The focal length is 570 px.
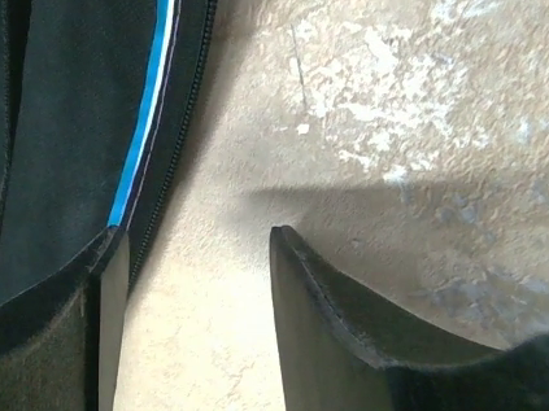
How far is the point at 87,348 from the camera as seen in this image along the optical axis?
0.306 feet

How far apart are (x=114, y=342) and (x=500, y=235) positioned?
3.44 inches

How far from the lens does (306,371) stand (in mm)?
100

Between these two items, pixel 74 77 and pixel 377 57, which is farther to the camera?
pixel 74 77

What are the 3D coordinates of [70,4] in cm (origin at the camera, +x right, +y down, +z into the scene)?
(-6.2, -6.1, 16.2)

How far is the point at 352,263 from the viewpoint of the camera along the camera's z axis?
0.491 feet

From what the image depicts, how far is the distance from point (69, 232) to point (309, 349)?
12.3 centimetres

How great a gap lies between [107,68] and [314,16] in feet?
0.21

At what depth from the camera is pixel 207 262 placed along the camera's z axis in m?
0.18

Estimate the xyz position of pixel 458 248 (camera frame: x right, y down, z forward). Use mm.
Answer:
(41, 10, 134)

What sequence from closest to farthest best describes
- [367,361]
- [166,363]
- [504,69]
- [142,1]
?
[367,361], [504,69], [142,1], [166,363]

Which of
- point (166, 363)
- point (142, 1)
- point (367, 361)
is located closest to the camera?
point (367, 361)

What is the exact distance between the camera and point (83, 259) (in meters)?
0.11

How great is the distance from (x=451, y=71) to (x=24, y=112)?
0.457ft

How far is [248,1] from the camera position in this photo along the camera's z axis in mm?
146

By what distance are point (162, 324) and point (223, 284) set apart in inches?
1.36

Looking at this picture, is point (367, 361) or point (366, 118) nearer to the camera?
point (367, 361)

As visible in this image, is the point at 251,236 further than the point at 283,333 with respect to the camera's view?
Yes

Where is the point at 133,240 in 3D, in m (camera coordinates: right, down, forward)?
(-0.045, 0.011, 0.173)

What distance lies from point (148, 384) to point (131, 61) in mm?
118

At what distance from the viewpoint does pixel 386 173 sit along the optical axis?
13.8cm

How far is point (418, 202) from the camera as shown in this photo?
136 millimetres

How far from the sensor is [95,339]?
0.10 meters
